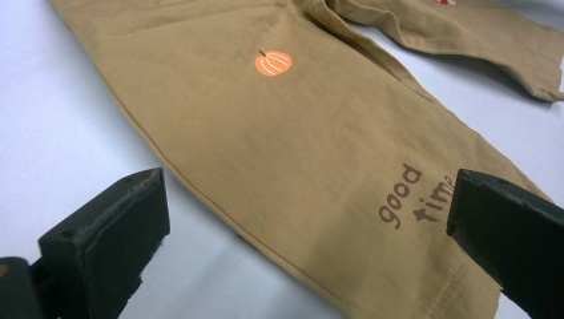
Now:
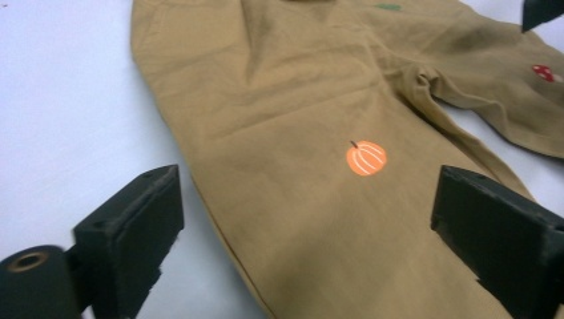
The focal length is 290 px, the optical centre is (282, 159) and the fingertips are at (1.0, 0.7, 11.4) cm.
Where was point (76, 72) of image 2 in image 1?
out of view
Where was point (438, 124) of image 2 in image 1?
[336, 30]
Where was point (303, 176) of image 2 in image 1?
[210, 72]
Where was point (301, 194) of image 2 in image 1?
[207, 86]
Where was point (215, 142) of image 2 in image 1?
[117, 38]
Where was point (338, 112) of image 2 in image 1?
[242, 22]
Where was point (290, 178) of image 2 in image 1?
[196, 72]
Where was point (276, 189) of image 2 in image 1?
[180, 79]
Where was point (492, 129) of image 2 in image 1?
[390, 39]
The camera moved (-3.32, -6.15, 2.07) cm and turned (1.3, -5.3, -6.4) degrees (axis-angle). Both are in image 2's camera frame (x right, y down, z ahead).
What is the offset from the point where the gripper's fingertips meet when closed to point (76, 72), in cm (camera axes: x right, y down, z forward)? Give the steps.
Match in image 1: out of view, so can't triangulate
Estimated depth ≈ 19.3 cm
Right of the camera ≈ -13.9 cm
Down from the camera ≈ -5.9 cm
Offset = (right, down, depth) - fingertips = (-13.9, -5.9, 19.3) - (1.0, 0.7, 11.4) = (-14.9, -6.6, 7.9) cm
Between the fingers? no
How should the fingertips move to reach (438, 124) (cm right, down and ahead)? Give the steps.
Match in image 1: (336, 30)
Lens distortion: small
Without the rotation = (336, 30) rotated by (-1.3, 5.3, 6.4) degrees = (378, 43)
Disparity in y = 43 - 124 = -81 px
Pixels from centre = 43 - 159 = -116 px
Depth = (focal length × move down - pixels from centre × move ahead) / disparity = (290 × (-6.15) - (-116) × 2.07) / (-81) = (-1783.5 - (-240.12)) / (-81) = -1543.38 / (-81) = 19.1 cm
Right of the camera = (x - centre x) × depth / focal length = (438 - 282) × 19.1 / 290 = 10.3 cm
Down from the camera = (y - centre y) × depth / focal length = (124 - 159) × 19.1 / 290 = -2.3 cm
Offset = (right, down, depth) - fingertips = (10.3, -2.3, 19.1) - (1.0, 0.7, 11.4) = (9.3, -3.0, 7.7) cm
Between the fingers? no
